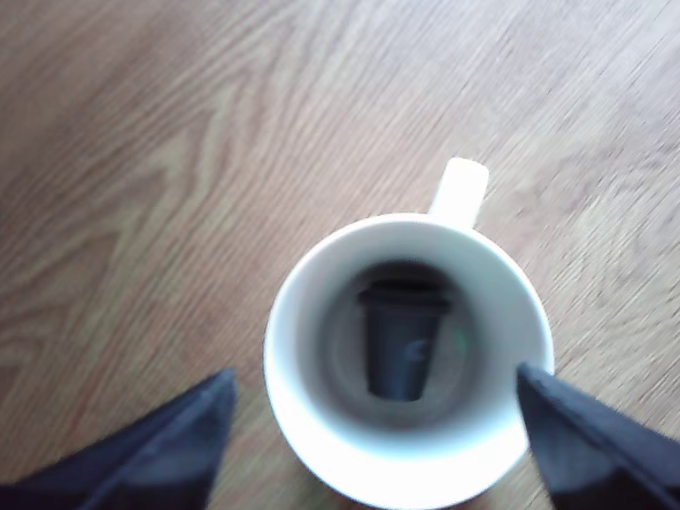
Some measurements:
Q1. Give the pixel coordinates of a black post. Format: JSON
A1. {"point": null}

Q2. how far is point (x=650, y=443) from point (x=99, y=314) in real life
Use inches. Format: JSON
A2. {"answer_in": 8.7}

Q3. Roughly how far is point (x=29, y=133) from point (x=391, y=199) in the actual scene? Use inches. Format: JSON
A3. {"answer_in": 6.9}

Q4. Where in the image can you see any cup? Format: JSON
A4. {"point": [316, 447]}

